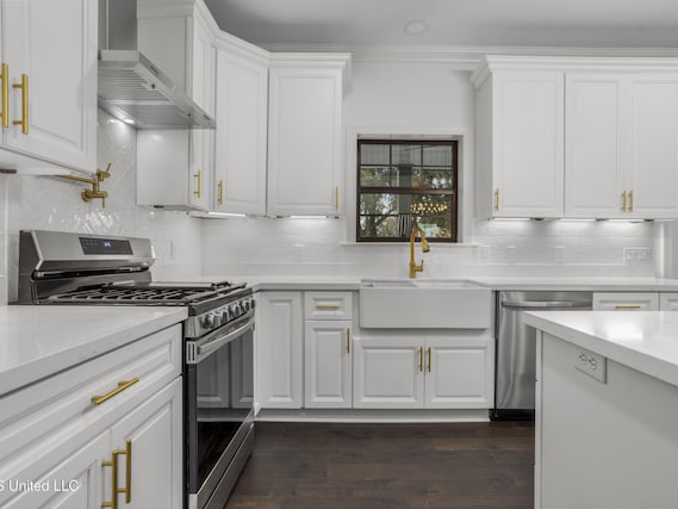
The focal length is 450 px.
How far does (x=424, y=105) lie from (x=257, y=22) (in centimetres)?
141

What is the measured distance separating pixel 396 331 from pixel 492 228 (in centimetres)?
132

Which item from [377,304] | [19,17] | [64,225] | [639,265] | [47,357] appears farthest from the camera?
[639,265]

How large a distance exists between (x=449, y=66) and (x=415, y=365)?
2.39 meters

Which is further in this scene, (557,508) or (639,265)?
(639,265)

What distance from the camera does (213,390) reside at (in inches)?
74.4

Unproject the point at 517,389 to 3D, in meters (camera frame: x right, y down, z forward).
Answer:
(1.20, 0.90, 3.00)

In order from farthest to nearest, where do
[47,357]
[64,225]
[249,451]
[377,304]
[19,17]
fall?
[377,304] > [249,451] > [64,225] > [19,17] > [47,357]

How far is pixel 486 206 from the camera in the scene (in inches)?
134

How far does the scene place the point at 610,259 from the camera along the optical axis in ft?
12.0

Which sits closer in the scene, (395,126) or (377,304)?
(377,304)

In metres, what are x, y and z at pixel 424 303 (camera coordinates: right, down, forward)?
(0.56, 0.32, 2.94)

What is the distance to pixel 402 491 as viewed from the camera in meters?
2.14

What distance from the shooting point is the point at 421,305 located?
2.94 meters

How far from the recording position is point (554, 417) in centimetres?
145

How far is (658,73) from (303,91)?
102 inches

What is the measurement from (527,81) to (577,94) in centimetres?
38

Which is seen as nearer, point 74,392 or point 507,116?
point 74,392

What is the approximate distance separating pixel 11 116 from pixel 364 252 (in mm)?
2653

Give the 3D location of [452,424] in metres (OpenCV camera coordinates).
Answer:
(0.75, 1.13, 3.00)

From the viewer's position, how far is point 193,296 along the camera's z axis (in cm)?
183

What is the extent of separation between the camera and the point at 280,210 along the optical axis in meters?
3.31

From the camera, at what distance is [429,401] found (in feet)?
9.80
